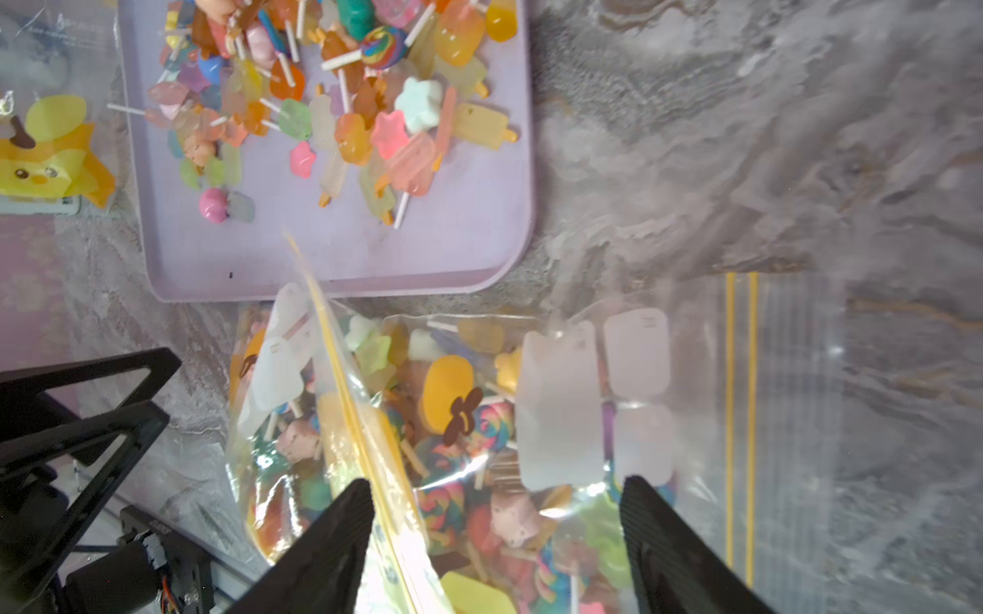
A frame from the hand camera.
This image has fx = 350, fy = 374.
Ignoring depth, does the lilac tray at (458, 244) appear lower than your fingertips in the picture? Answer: No
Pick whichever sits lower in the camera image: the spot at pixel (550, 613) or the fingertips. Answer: The spot at pixel (550, 613)
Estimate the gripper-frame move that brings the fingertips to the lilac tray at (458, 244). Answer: Left 18 mm / up 35 mm / forward 103 mm
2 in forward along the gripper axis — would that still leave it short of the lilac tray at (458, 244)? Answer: Yes
